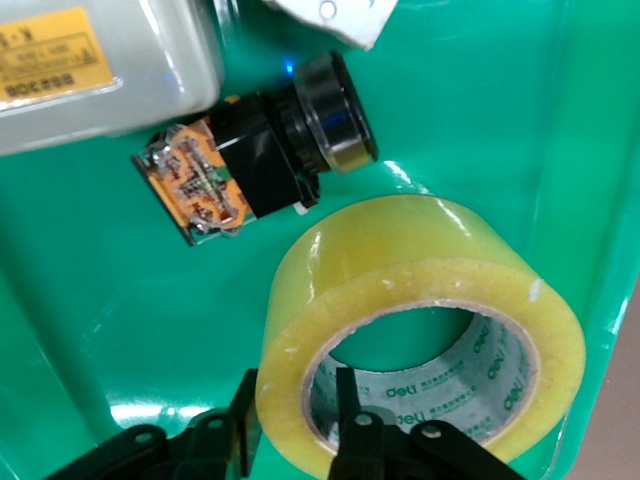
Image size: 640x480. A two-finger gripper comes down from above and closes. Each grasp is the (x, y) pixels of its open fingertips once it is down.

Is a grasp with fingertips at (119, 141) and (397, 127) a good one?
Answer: Yes

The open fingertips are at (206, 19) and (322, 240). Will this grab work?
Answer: No

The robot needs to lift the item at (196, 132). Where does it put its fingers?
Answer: [[124, 148], [393, 145]]

